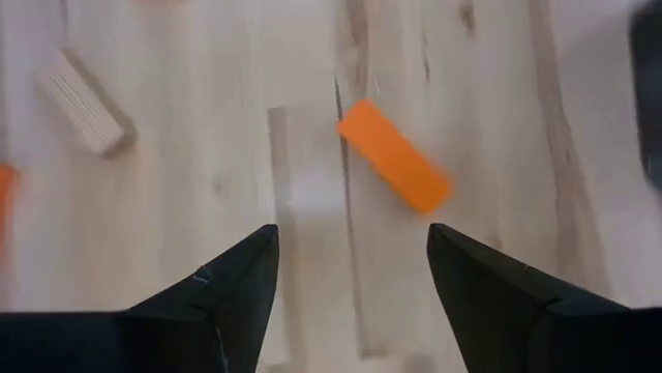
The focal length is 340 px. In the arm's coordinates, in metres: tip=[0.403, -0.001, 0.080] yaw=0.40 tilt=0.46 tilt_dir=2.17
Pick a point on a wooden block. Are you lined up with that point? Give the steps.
Wooden block: at (99, 131)
Where the gripper would land: (363, 231)
Gap right in the picture ≈ -0.167 m
Gap up in the picture ≈ 0.063 m
Picture right, in the arm's axes = (cos(yaw), sin(yaw)) = (cos(0.40), sin(0.40)) = (0.921, 0.389)
Picture up, in the arm's axes = (-sin(yaw), cos(yaw)) = (-0.389, 0.921)
Move = gap right × picture right + gap up × picture up = -0.167 × (0.921, 0.389) + 0.063 × (-0.389, 0.921) = (-0.178, -0.007) m
Goal = tip + move = (0.403, -0.001) + (-0.178, -0.007) = (0.225, -0.008) m
Length of the move = √((-0.178)² + (-0.007)²) = 0.178 m
Lined up (within 0.02 m)? 0.178 ≥ 0.02, so no
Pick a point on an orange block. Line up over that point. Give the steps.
Orange block: at (419, 181)
Where the gripper would land: (363, 231)
Gap right in the picture ≈ 0.032 m
Gap up in the picture ≈ 0.028 m
Picture right, in the arm's axes = (cos(yaw), sin(yaw)) = (cos(0.40), sin(0.40)) = (0.921, 0.389)
Picture up, in the arm's axes = (-sin(yaw), cos(yaw)) = (-0.389, 0.921)
Move = gap right × picture right + gap up × picture up = 0.032 × (0.921, 0.389) + 0.028 × (-0.389, 0.921) = (0.019, 0.038) m
Goal = tip + move = (0.403, -0.001) + (0.019, 0.038) = (0.422, 0.037) m
Length of the move = √(0.019² + 0.038²) = 0.042 m
Already lined up (within 0.02 m)? 0.042 ≥ 0.02, so no
